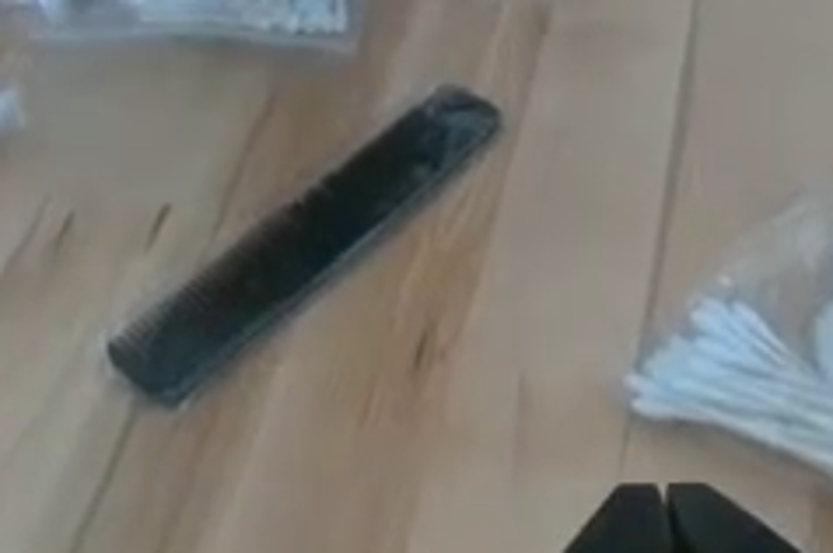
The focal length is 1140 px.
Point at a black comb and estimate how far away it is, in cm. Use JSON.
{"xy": [173, 348], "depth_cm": 28.5}
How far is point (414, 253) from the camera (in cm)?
30.2
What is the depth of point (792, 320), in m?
0.272
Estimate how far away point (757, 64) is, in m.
0.338
